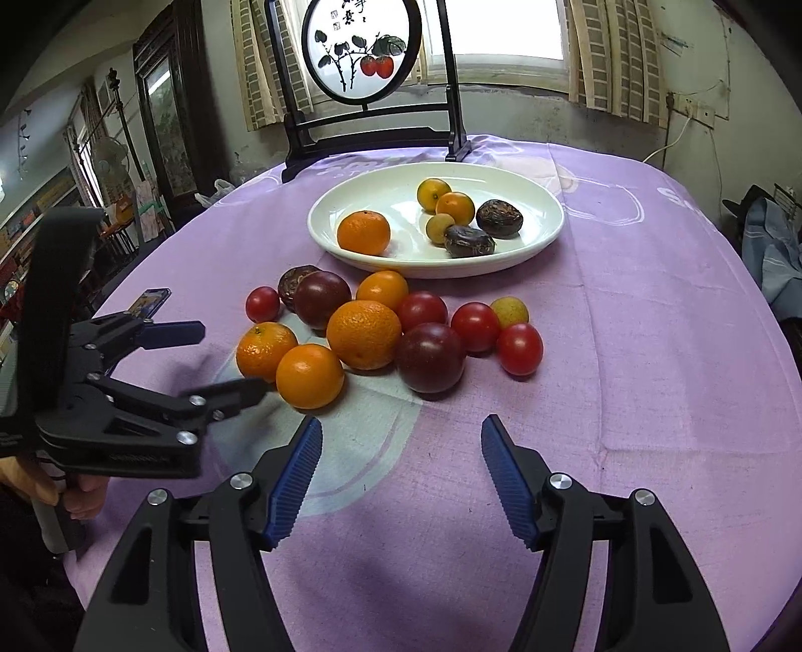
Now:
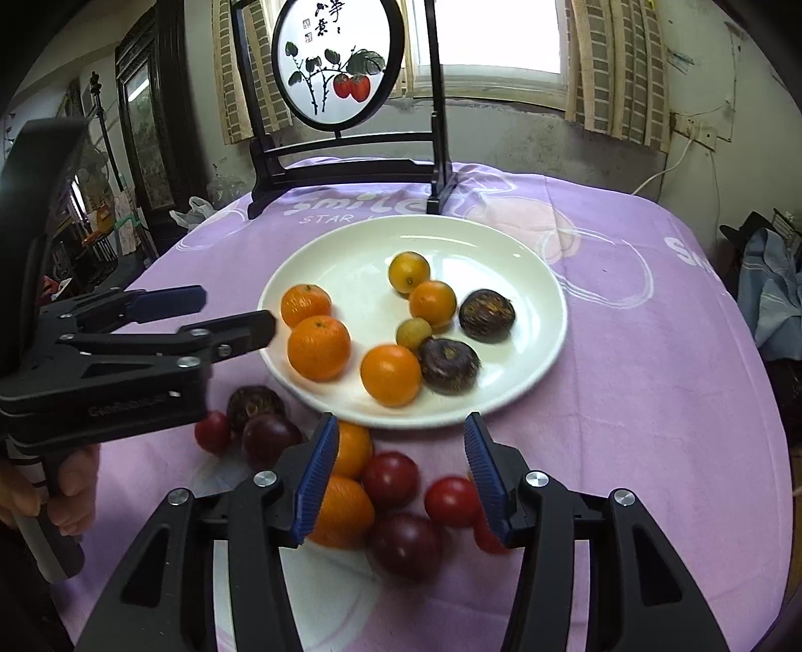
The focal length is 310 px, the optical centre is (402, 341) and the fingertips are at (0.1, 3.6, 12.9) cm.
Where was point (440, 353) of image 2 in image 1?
[462, 233]
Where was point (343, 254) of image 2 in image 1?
[377, 188]
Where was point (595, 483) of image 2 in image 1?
[605, 328]
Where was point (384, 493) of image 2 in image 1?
[414, 319]
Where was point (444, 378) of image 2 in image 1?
[467, 245]
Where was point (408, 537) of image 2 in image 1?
[437, 336]
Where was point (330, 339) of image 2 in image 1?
[374, 222]
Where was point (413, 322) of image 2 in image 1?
[439, 215]
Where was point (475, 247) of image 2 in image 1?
[487, 183]
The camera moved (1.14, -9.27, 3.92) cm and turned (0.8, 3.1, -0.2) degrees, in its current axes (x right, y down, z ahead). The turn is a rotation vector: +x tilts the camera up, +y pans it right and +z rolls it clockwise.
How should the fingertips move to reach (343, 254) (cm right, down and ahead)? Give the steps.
Same point in image 1: (377, 188)
Lens distortion: too large to triangulate
Depth by eye ≈ 31.5 cm
Right of the camera ≈ -6.3 cm
Down from the camera ≈ -9.2 cm
From the fingertips = (right, down, depth) − fingertips = (-6.3, -9.2, 31.5) − (0.1, 3.6, 12.9) = (-6.4, -12.8, 18.6) cm
Would closing now pinch that exact spot? no
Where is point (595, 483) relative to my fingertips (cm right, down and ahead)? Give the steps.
Same point in image 1: (605, 328)
Lens distortion: too large to triangulate
Depth by eye ≈ 15.0 cm
Right of the camera ≈ 12.0 cm
Down from the camera ≈ 8.8 cm
From the fingertips = (right, down, depth) − fingertips = (12.0, 8.8, 15.0) − (0.1, 3.6, 12.9) = (11.9, 5.2, 2.1) cm
Would closing now pinch that exact spot? no
